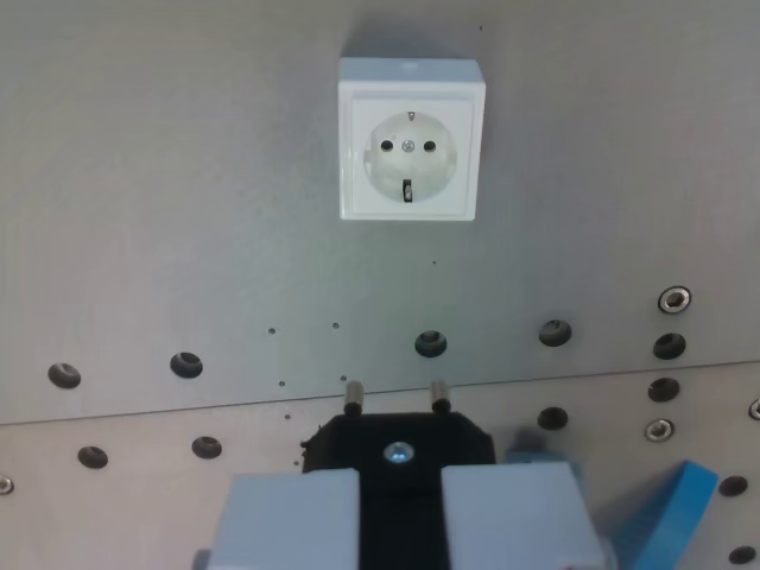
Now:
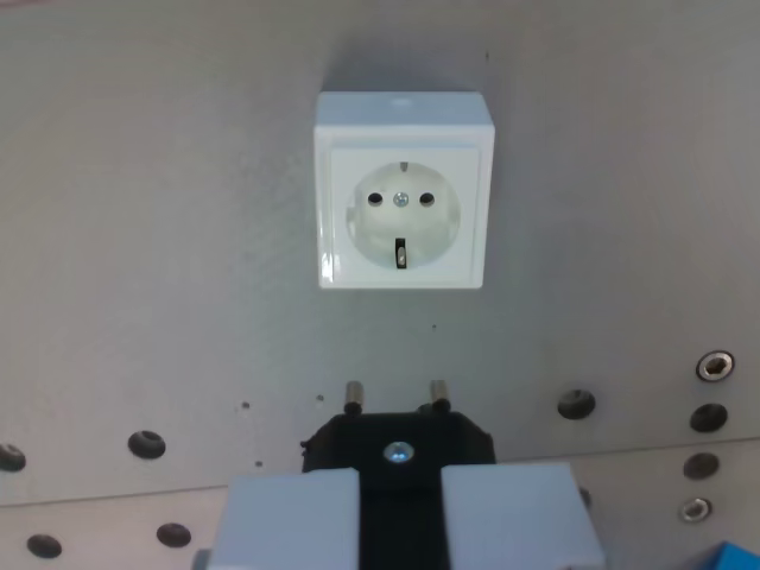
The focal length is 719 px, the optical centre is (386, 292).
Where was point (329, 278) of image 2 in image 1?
[349, 210]
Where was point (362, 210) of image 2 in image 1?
[376, 155]
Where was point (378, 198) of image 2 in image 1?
[389, 145]
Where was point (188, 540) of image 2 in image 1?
[218, 453]
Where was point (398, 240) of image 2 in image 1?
[405, 181]
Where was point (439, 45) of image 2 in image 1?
[442, 18]
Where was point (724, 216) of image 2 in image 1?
[680, 168]
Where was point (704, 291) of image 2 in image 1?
[664, 233]
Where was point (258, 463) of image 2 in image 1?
[281, 383]
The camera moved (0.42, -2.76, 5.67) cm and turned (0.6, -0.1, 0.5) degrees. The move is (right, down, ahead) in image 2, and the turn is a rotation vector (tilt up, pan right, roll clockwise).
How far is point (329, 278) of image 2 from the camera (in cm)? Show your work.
In image 1: (349, 210)
Lens distortion: small
Corrected for the turn = (349, 210) rotated by (-0.6, 0.1, -0.5) degrees = (350, 218)
Disparity in y = 218 − 278 = -60 px
Pixels from centre = 218 − 292 = -74 px
Depth = (focal length × move down − pixels from centre × move ahead) ÷ disparity = (719 × (-2.76) − (-74) × 5.67) ÷ (-60) = (-1984.44 − (-419.58)) ÷ (-60) = -1564.86 ÷ (-60) = 26.1 cm
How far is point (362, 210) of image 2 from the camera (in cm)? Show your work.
In image 1: (376, 155)
Lens distortion: small
Corrected for the turn = (376, 155) rotated by (-0.6, 0.1, -0.5) degrees = (376, 163)
Disparity in y = 163 − 210 = -47 px
Pixels from centre = 163 − 292 = -129 px
Depth = (focal length × move down − pixels from centre × move ahead) ÷ disparity = (719 × (-2.76) − (-129) × 5.67) ÷ (-47) = (-1984.44 − (-731.43)) ÷ (-47) = -1253.01 ÷ (-47) = 26.7 cm
